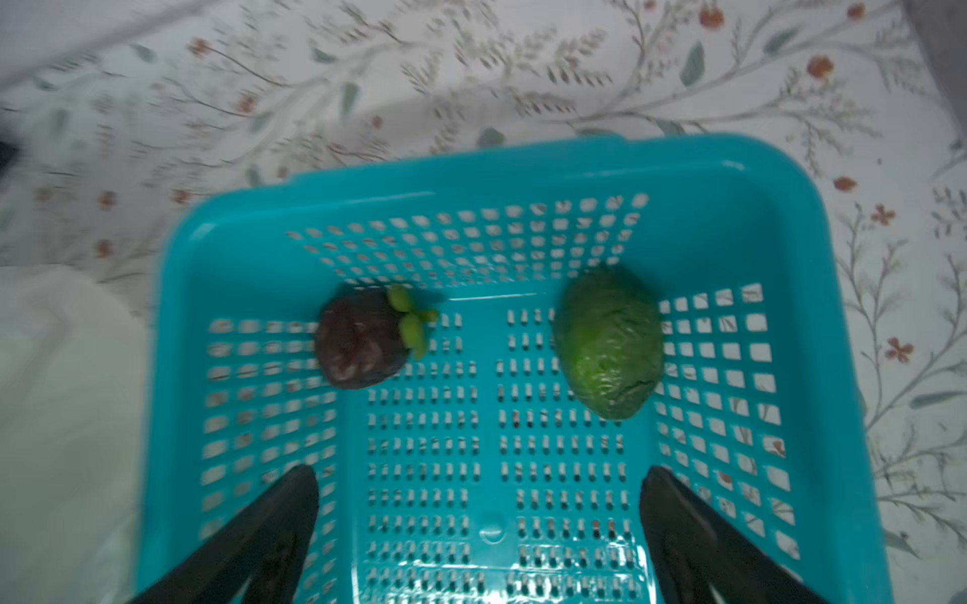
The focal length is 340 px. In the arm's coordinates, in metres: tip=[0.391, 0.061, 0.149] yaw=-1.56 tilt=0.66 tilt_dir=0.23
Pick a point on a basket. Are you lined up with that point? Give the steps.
Basket: pixel (471, 167)
Where the gripper would land, going straight down: (513, 418)
Offset right in the picture ≈ -0.007 m
Offset up in the picture ≈ 0.101 m
Picture right, in the arm's axes = (cos(yaw), sin(yaw)) = (cos(-1.56), sin(-1.56)) = (0.011, -1.000)
Picture up, in the arm's axes = (-sin(yaw), cos(yaw)) = (1.000, 0.011)
Move = offset right × picture right + offset up × picture up = -0.007 × (0.011, -1.000) + 0.101 × (1.000, 0.011) = (0.101, 0.008) m
Target = tip + move = (0.391, 0.061) + (0.101, 0.008) = (0.492, 0.069) m
Distance to move = √(0.101² + 0.008²) = 0.101 m
Lined up (within 0.02 m)? 0.101 ≥ 0.02, so no
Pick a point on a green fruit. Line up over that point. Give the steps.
Green fruit: pixel (609, 346)
Where the gripper would land, going straight down: (513, 418)
Offset right in the picture ≈ 0.051 m
Offset up in the picture ≈ 0.041 m
Picture right, in the arm's axes = (cos(yaw), sin(yaw)) = (cos(-1.56), sin(-1.56)) = (0.011, -1.000)
Picture up, in the arm's axes = (-sin(yaw), cos(yaw)) = (1.000, 0.011)
Move = offset right × picture right + offset up × picture up = 0.051 × (0.011, -1.000) + 0.041 × (1.000, 0.011) = (0.042, -0.051) m
Target = tip + move = (0.391, 0.061) + (0.042, -0.051) = (0.433, 0.010) m
Distance to move = √(0.042² + (-0.051)²) = 0.066 m
Lined up before moving (within 0.02 m)? 0.066 ≥ 0.02, so no
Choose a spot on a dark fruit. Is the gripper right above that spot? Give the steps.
Dark fruit: pixel (361, 339)
Where the gripper would land, going straight down: (513, 418)
Offset right in the picture ≈ -0.084 m
Offset up in the picture ≈ 0.045 m
Picture right, in the arm's axes = (cos(yaw), sin(yaw)) = (cos(-1.56), sin(-1.56)) = (0.011, -1.000)
Picture up, in the arm's axes = (-sin(yaw), cos(yaw)) = (1.000, 0.011)
Move = offset right × picture right + offset up × picture up = -0.084 × (0.011, -1.000) + 0.045 × (1.000, 0.011) = (0.044, 0.084) m
Target = tip + move = (0.391, 0.061) + (0.044, 0.084) = (0.435, 0.145) m
Distance to move = √(0.044² + 0.084²) = 0.095 m
Lined up (within 0.02 m)? 0.095 ≥ 0.02, so no
